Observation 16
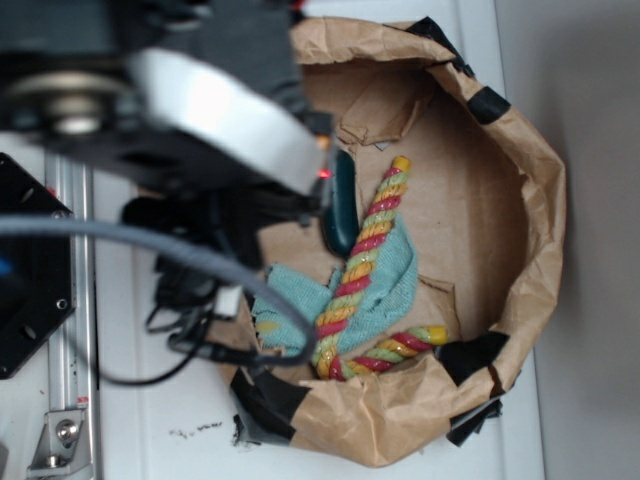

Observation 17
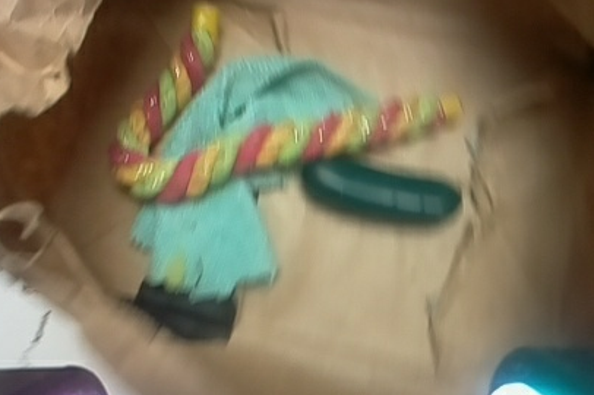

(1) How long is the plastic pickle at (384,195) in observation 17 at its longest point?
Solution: 7.7 centimetres
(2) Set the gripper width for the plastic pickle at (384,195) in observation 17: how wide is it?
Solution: 2.4 centimetres
